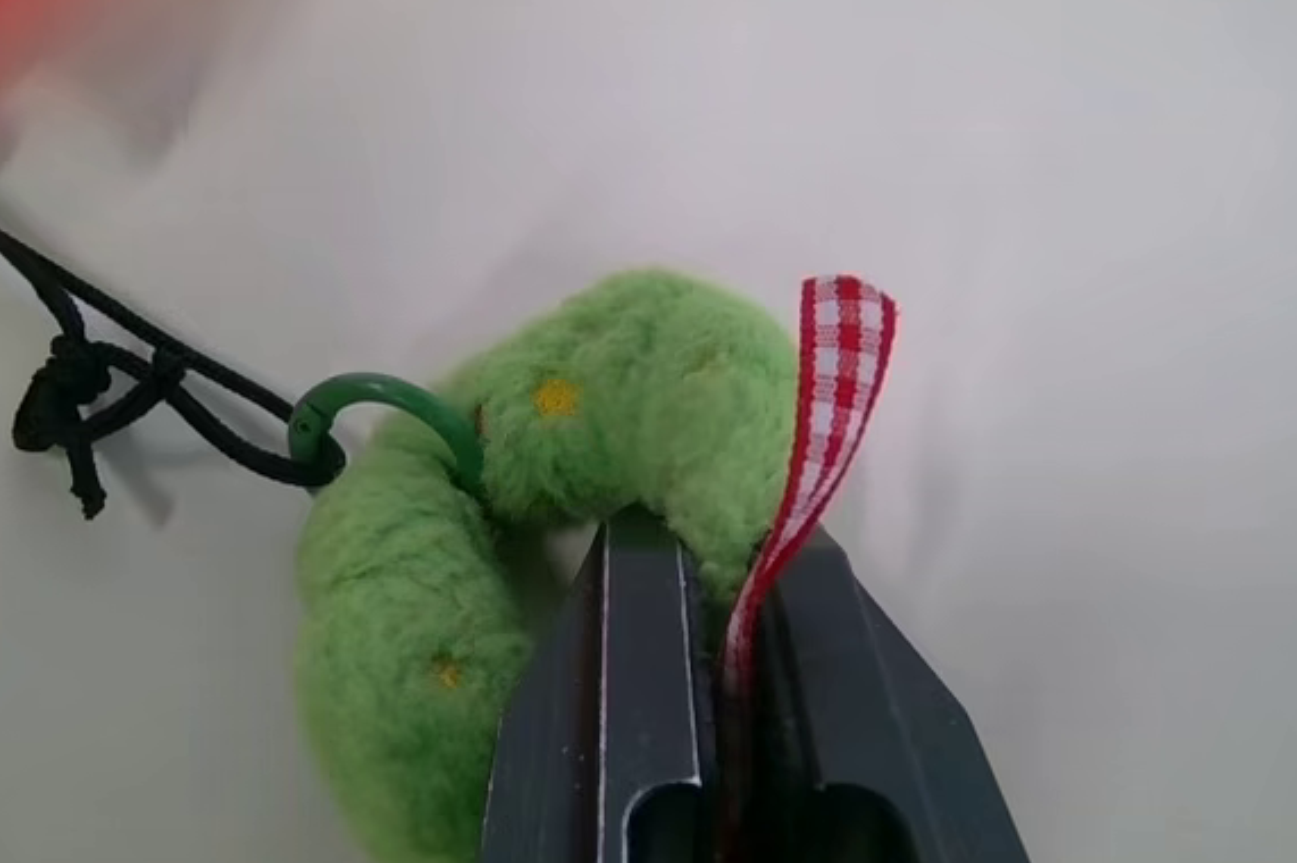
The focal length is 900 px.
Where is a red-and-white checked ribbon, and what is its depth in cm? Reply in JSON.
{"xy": [850, 319], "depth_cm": 7.2}
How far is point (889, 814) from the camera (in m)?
0.058
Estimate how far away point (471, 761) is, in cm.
7.9
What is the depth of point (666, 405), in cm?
8.8
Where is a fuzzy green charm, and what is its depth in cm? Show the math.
Pixel: (648, 396)
Opposite edges: (328, 773), (739, 300)
Apparent size = √((739 − 328)² + (773 − 300)²) = 627 px
Actual size ≈ 6.1 cm
Distance from the camera = focal length × actual size ÷ apparent size = 900 × 6.1 ÷ 627 = 8.8 cm
